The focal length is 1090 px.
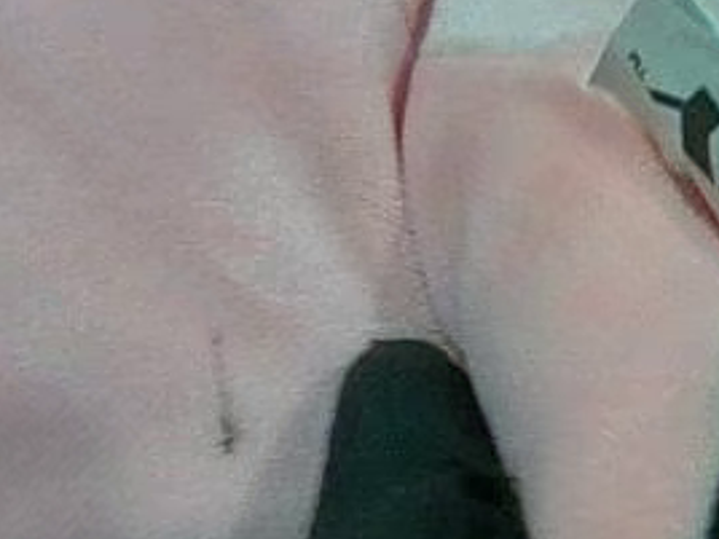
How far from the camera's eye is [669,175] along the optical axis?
8.6 centimetres

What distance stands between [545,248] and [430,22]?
0.031m

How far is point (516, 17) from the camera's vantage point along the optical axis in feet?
0.332

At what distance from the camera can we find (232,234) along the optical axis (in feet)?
0.329

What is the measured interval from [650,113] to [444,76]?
22 mm

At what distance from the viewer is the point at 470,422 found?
80mm

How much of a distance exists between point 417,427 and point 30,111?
4.8 cm

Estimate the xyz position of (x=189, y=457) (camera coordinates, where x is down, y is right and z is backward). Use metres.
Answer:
(0.016, -0.014, -0.093)

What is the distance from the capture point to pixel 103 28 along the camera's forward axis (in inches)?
4.21

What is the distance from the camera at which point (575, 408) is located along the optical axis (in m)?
0.075

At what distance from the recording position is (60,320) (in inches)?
3.78

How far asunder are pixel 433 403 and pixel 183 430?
24 millimetres

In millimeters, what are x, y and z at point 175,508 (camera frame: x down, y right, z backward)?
(20, -15, -92)

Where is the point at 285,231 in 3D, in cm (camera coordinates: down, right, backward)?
(-0.3, -0.7, -10.0)

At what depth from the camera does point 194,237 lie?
100mm

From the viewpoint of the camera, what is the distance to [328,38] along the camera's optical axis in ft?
0.351

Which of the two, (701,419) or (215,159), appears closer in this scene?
(701,419)

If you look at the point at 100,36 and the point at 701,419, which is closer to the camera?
the point at 701,419
